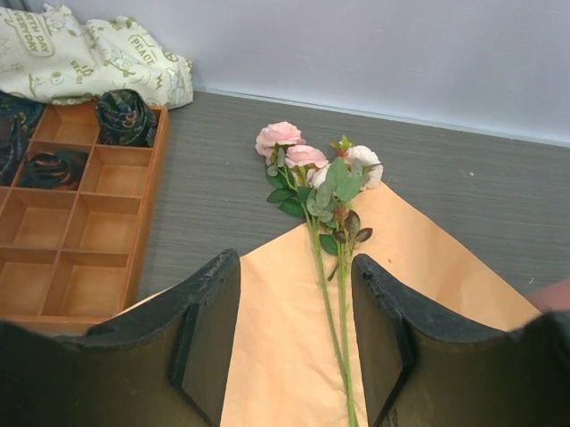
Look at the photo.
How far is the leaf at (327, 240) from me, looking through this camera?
roughly 0.565 m
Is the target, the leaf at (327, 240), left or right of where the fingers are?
right
